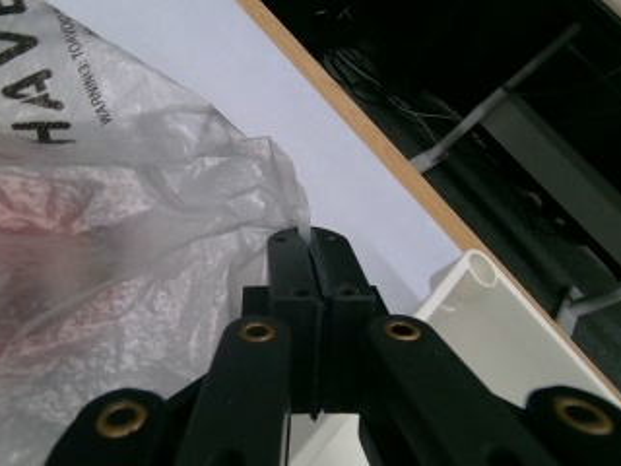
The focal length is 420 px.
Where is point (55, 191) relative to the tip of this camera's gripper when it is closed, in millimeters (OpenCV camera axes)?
(-111, -25, 64)

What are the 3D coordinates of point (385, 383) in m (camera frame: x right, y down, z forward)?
(0.011, 0.023, 0.065)

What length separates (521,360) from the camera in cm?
21.4

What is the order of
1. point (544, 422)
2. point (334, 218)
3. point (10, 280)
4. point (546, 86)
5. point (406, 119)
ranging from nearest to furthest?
point (544, 422) → point (10, 280) → point (334, 218) → point (546, 86) → point (406, 119)

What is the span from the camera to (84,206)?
18.3 centimetres

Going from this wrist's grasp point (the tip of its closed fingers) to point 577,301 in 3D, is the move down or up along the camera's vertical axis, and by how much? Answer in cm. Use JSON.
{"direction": "down", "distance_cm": 24.0}

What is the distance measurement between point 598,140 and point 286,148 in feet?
5.258

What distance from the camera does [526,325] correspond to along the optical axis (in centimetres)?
20.6

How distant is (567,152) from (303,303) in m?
1.685

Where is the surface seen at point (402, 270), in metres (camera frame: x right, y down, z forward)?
(0.063, 0.026, 0.302)

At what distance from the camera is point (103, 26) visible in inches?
10.77

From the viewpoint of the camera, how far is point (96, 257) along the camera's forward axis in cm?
17.7

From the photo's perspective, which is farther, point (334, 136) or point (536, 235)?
point (536, 235)

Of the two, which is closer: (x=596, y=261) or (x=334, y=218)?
(x=334, y=218)

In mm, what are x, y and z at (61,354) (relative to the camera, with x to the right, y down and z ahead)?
(-96, 47, 154)

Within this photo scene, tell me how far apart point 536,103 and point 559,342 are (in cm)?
154.6

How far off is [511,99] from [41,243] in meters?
1.579

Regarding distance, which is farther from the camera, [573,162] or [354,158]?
[573,162]

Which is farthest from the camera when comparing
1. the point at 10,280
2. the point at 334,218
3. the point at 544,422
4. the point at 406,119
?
the point at 406,119

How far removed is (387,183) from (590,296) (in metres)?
1.558

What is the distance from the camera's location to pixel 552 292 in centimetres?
167.7

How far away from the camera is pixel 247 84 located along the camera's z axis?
320 mm

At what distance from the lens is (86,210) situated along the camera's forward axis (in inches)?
7.19

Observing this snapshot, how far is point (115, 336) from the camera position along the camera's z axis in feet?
0.541

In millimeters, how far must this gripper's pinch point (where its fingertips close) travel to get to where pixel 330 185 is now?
201

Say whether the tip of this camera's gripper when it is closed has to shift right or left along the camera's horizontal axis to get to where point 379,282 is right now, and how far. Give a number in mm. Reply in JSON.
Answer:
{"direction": "right", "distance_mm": 47}

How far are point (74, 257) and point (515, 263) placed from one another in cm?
171.5
